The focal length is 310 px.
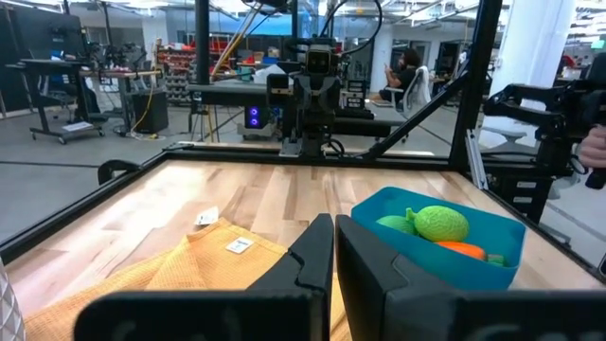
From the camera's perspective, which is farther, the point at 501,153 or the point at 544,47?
the point at 544,47

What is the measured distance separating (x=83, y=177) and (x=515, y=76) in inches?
167.57

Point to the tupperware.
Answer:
[417,260]

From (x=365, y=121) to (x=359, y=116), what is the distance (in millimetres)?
30

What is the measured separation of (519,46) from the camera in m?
3.088

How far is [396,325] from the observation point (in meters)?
0.052

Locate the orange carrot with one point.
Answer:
[464, 248]

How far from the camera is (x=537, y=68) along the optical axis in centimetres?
300.2

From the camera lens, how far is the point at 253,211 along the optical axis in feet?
1.729

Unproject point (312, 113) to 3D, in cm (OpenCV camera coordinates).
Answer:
(1.6, -13.8, 70.3)

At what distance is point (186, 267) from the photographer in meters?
0.358

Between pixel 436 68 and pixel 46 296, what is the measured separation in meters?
5.052

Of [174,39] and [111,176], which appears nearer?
[111,176]

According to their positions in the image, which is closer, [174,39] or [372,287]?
[372,287]

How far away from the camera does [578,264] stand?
0.414 meters

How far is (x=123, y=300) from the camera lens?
0.035 metres

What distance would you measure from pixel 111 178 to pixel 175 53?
4.470 m

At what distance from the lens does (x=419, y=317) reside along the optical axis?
0.143 feet

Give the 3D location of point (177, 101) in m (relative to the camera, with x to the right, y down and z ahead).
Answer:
(-1.994, -1.117, 4.751)
